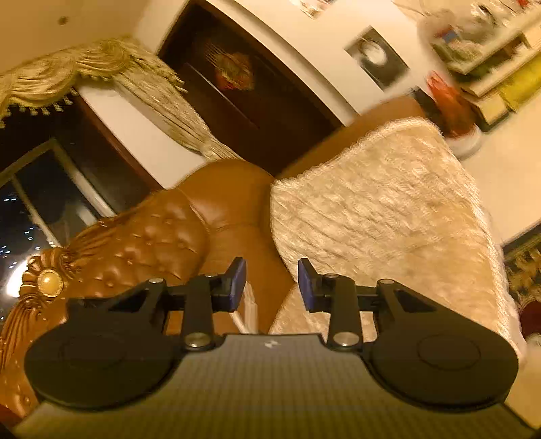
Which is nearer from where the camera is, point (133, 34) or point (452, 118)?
point (452, 118)

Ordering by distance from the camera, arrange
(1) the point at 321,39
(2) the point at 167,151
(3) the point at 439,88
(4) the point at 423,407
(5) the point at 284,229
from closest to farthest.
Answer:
(4) the point at 423,407 < (5) the point at 284,229 < (3) the point at 439,88 < (1) the point at 321,39 < (2) the point at 167,151

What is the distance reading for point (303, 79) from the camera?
1538mm

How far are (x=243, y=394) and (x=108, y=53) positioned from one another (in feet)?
7.524

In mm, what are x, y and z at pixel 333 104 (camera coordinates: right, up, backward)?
(400, 757, -1574)

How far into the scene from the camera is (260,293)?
68.4 cm

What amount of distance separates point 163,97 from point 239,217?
54.85 inches

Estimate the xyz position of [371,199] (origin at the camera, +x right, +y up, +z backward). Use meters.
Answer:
(0.223, 0.038, -0.556)

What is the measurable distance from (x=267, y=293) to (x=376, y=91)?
139.9 centimetres

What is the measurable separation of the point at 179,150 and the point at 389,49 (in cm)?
158.5

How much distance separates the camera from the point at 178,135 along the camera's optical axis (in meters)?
1.665

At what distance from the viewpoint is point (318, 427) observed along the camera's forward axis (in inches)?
1.27

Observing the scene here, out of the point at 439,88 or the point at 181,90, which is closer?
the point at 439,88

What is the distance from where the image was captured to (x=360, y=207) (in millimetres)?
577

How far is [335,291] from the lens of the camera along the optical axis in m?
0.086

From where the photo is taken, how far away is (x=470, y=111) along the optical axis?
1.031 metres

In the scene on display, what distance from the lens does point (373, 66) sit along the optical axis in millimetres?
1302

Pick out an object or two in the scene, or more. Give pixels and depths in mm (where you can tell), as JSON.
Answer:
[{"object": "brown leather sofa", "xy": [162, 243], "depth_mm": 711}, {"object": "dark window", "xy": [34, 203]}]
